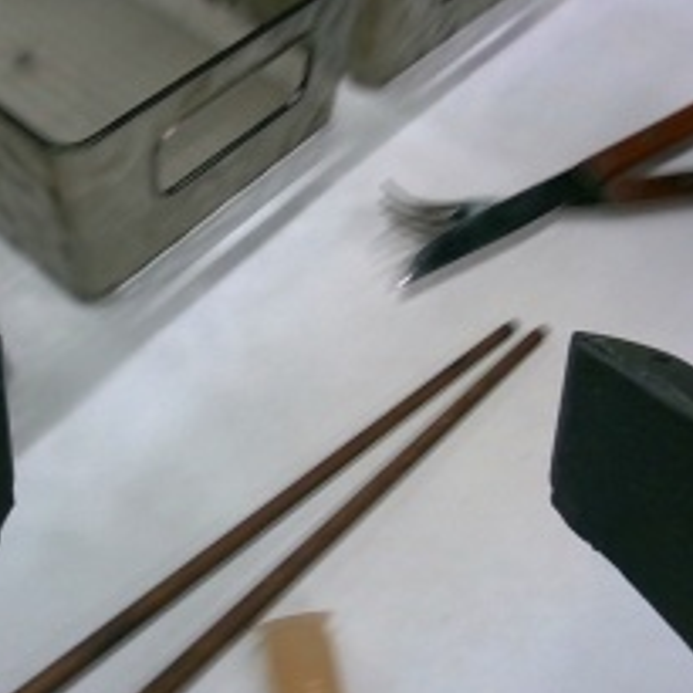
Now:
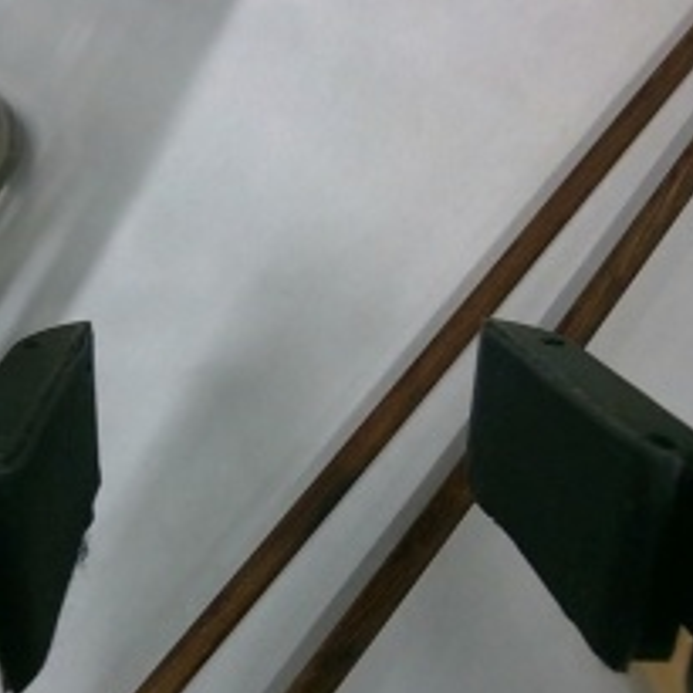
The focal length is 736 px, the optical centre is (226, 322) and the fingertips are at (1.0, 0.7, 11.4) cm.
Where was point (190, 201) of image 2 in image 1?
[90, 434]
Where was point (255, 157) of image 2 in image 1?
[135, 419]
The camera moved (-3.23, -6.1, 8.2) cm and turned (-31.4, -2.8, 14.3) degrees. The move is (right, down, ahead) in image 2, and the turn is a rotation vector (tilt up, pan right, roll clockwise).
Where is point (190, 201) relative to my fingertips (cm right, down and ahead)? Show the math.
Match in image 1: (90, 434)
Lens distortion: small
Corrected for the turn = (90, 434) rotated by (31.4, 2.8, -14.3) degrees = (101, 48)
Parallax in y = 48 - 201 = -153 px
Pixels from centre = 48 - 322 = -274 px
Depth = (focal length · move down - pixels from centre · move ahead) / parallax = (736 · (-6.1) - (-274) · 8.2) / (-153) = (-4489.6 - (-2246.8)) / (-153) = -2242.8 / (-153) = 14.7 cm
Right of the camera = (x - centre x) · depth / focal length = (190 - 226) · 14.7 / 736 = -0.7 cm
Down from the camera = (y - centre y) · depth / focal length = (201 - 322) · 14.7 / 736 = -2.4 cm
From the fingertips = (right, down, depth) - fingertips = (-0.7, -2.4, 14.7) - (1.0, 0.7, 11.4) = (-1.7, -3.1, 3.3) cm
Between the fingers? no
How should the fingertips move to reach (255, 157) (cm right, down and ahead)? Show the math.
Match in image 1: (135, 419)
Lens distortion: small
Corrected for the turn = (135, 419) rotated by (31.4, 2.8, -14.3) degrees = (141, 19)
Parallax in y = 19 - 157 = -138 px
Pixels from centre = 19 - 322 = -303 px
Depth = (focal length · move down - pixels from centre · move ahead) / parallax = (736 · (-6.1) - (-303) · 8.2) / (-138) = (-4489.6 - (-2484.6)) / (-138) = -2005 / (-138) = 14.5 cm
Right of the camera = (x - centre x) · depth / focal length = (255 - 226) · 14.5 / 736 = 0.6 cm
Down from the camera = (y - centre y) · depth / focal length = (157 - 322) · 14.5 / 736 = -3.3 cm
From the fingertips = (right, down, depth) - fingertips = (0.6, -3.3, 14.5) - (1.0, 0.7, 11.4) = (-0.4, -4.0, 3.1) cm
Between the fingers? no
